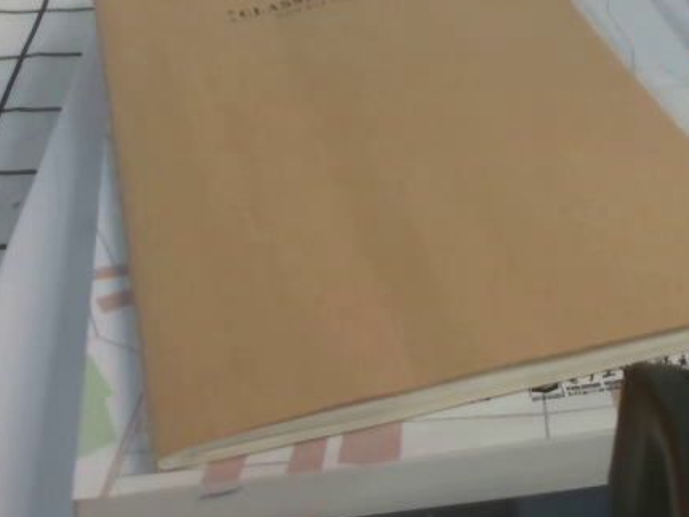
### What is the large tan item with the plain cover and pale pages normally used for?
Writing notes

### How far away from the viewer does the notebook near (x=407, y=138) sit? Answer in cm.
28.6

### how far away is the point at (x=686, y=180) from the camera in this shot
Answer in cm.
26.2

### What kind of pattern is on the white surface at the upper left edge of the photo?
A grid of dark lines

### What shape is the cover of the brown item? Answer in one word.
Rectangular

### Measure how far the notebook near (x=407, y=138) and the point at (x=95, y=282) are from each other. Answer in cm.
9.9

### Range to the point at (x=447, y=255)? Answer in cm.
25.0

